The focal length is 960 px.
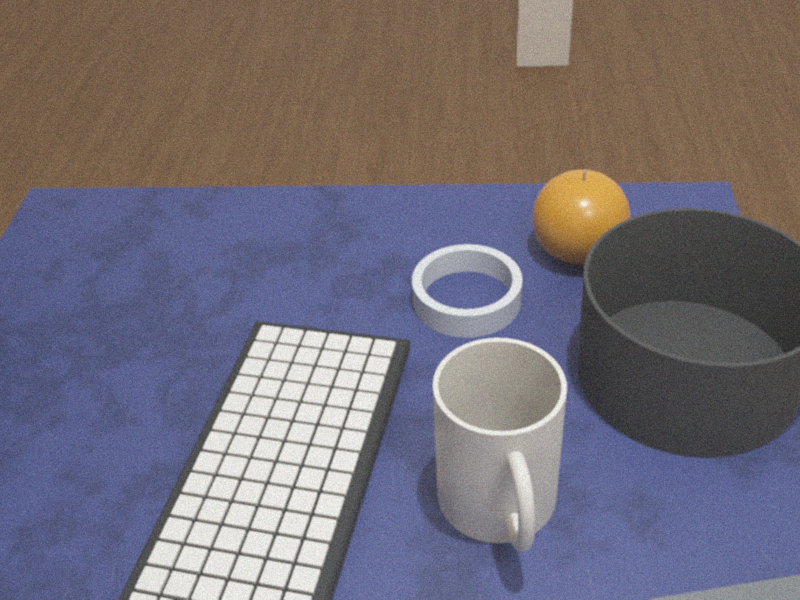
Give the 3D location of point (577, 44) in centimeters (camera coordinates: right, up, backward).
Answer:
(51.3, 73.9, -276.9)

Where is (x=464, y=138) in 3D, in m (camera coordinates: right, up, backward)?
(0.163, 0.409, -2.425)

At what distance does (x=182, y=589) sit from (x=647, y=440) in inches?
13.10

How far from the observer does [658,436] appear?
673mm

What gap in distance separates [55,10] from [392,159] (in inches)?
57.81

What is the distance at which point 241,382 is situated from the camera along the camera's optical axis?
2.394 ft

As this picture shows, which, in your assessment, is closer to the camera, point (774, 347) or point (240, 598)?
point (240, 598)

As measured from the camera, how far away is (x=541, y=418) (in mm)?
643

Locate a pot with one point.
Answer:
(697, 313)

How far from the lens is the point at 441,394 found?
614 millimetres

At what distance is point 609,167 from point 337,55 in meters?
0.94

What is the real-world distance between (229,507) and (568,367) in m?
0.28

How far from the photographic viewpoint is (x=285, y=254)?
0.87 meters

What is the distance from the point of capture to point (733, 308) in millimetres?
774

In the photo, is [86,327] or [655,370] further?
[86,327]

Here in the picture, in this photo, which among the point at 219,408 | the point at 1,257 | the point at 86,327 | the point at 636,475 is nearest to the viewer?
the point at 636,475

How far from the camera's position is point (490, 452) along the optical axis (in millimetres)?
571

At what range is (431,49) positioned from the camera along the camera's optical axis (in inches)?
109.92
